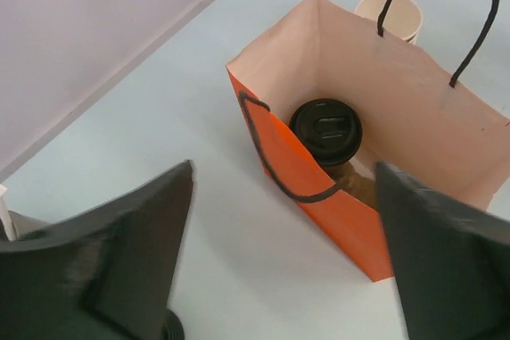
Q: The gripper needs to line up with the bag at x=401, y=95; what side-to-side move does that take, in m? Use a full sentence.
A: The lateral move that lines the hand up with the bag at x=401, y=95 is 0.113 meters to the right.
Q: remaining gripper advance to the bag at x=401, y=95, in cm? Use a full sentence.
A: Counting only the direction the gripper points, the bag at x=401, y=95 is ahead of the jaw tips by 15.6 centimeters.
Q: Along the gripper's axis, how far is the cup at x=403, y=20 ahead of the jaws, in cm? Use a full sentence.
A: Along the tool axis, the cup at x=403, y=20 sits beyond the tool tip by 34.5 centimeters.
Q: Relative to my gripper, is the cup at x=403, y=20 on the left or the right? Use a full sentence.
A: To center on the cup at x=403, y=20, the arm must translate right.
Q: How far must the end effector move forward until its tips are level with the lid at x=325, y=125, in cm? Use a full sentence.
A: Depth-wise, along the approach, the lid at x=325, y=125 lies in front of the fingers by 18.6 centimeters.
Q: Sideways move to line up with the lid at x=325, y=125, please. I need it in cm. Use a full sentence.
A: Compared with the fingertips, the lid at x=325, y=125 sits off to the side by 4.9 centimeters to the right.
